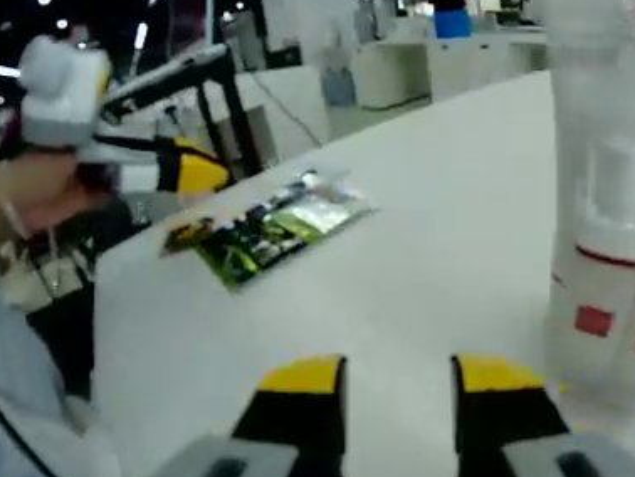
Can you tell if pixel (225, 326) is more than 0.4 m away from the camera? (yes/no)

no

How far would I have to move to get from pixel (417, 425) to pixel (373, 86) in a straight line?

3.56 m

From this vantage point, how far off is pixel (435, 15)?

2.34 m

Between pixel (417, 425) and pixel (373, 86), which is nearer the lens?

pixel (417, 425)

